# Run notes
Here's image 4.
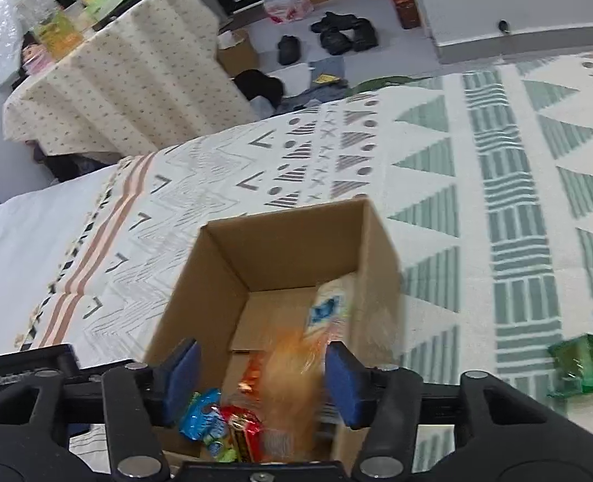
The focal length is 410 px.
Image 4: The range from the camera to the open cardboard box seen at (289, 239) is 13 inches.
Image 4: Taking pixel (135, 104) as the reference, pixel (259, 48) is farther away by 53 inches.
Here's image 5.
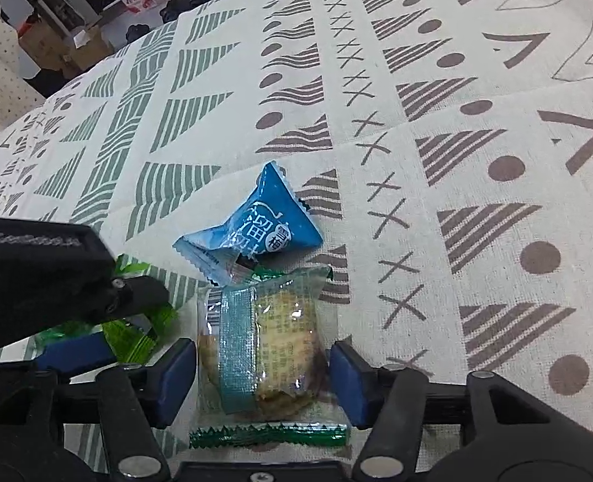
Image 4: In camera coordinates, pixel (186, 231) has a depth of 21 inches.
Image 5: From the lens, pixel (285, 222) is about 7 inches away.
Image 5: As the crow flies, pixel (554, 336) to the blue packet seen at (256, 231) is 5 inches.
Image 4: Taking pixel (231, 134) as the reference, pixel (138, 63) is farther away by 4 inches.
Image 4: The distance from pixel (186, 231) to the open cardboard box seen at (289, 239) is 10 inches.
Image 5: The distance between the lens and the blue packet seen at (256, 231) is 7 inches.
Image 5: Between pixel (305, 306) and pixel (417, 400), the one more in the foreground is pixel (417, 400).
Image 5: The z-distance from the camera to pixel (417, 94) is 9 inches.
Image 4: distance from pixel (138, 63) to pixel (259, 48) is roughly 62 inches
